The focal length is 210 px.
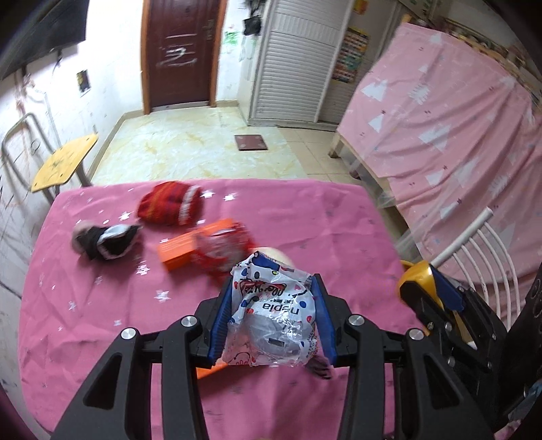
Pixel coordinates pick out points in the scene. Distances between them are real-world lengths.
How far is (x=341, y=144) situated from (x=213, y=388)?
6.035 ft

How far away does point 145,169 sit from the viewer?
1.331 metres

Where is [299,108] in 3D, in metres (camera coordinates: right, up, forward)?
(0.279, 1.272, 1.878)

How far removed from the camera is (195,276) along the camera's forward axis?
208 millimetres

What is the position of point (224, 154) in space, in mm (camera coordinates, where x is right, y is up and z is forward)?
(-387, 617, 1565)

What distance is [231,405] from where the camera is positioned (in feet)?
0.449

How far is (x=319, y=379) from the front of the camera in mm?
164

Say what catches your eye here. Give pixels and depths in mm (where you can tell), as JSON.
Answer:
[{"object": "red wrapper", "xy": [224, 250], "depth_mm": 189}, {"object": "black-and-white garment", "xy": [107, 240], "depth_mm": 167}, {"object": "orange box", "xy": [185, 249], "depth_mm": 198}, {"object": "pink-clothed table", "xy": [102, 305], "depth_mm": 159}, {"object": "yellow-seated chair", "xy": [64, 162]}, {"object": "crumpled white plastic wrapper", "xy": [274, 315], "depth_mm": 97}]

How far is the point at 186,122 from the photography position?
71.28 inches

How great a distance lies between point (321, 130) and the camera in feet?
7.072

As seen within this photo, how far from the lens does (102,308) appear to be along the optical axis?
0.158 meters

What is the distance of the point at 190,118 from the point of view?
6.147ft

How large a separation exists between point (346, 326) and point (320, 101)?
2309mm

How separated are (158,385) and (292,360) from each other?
0.486 feet

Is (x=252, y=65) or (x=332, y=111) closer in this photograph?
(x=252, y=65)

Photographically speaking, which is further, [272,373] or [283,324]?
[272,373]

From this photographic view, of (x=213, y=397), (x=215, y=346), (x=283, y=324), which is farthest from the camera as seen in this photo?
(x=213, y=397)

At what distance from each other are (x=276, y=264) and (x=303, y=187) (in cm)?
22.5
